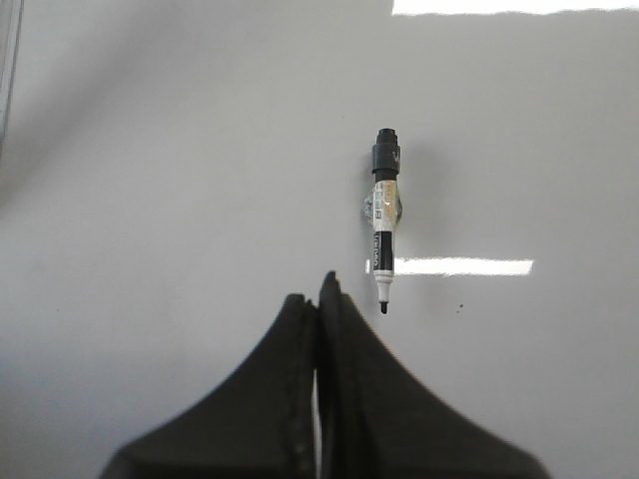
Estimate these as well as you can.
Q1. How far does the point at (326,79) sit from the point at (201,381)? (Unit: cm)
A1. ~25.2 centimetres

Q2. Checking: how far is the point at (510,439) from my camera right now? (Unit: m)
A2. ~0.346 metres

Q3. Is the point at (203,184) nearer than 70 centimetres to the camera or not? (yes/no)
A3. Yes

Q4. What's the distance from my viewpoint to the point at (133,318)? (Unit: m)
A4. ~0.365 metres

